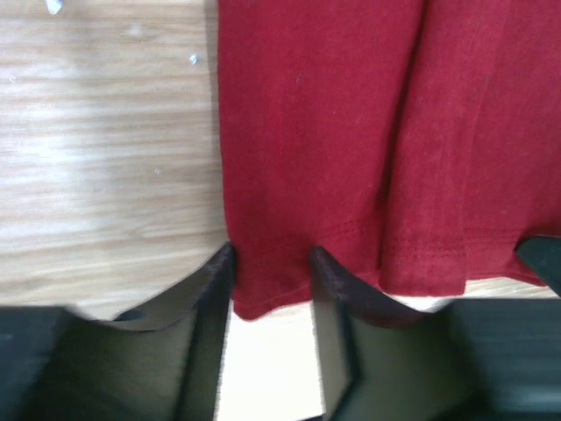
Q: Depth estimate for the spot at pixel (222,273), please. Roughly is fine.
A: around 11 centimetres
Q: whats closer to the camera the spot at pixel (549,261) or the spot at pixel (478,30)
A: the spot at pixel (478,30)
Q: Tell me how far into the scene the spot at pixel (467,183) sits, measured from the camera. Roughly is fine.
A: around 16 centimetres
